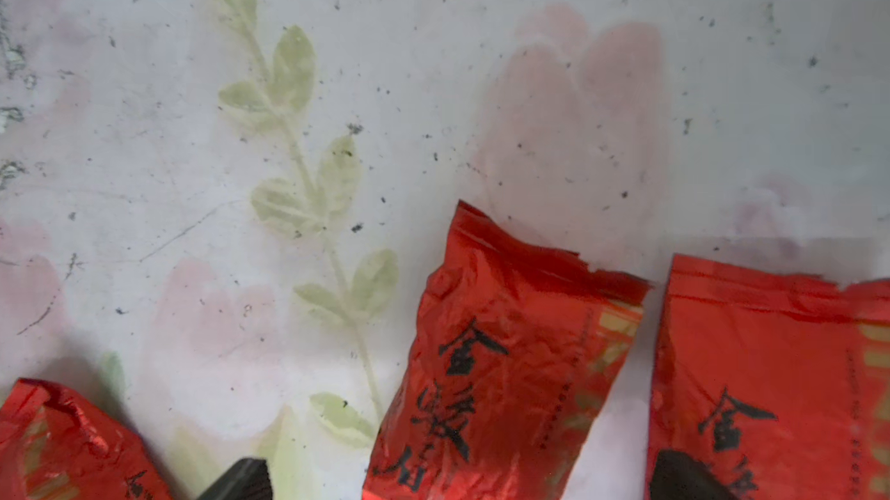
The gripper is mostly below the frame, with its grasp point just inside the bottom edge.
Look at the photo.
How far off is the red tea bag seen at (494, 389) from the hand's fingertips? -> ~22 millimetres.
